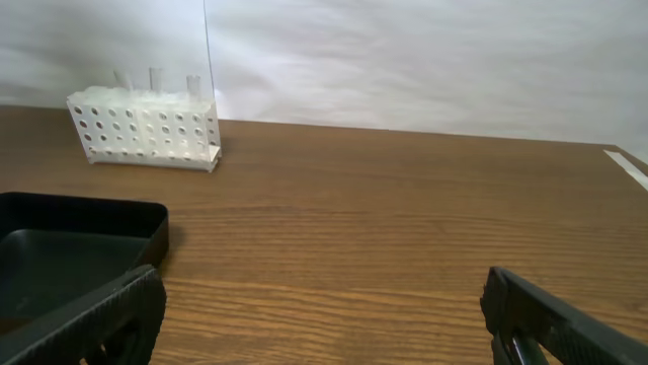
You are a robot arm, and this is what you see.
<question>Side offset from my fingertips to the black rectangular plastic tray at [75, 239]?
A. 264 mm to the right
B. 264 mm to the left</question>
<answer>B</answer>
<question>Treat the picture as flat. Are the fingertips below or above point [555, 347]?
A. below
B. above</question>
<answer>B</answer>
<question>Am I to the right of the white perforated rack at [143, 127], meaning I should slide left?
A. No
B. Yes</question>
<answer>B</answer>
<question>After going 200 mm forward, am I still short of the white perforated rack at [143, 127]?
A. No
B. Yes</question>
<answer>B</answer>
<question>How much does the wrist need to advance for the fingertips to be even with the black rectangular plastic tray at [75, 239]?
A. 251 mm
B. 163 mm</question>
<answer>B</answer>
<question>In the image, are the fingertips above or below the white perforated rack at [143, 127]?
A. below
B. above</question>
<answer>A</answer>
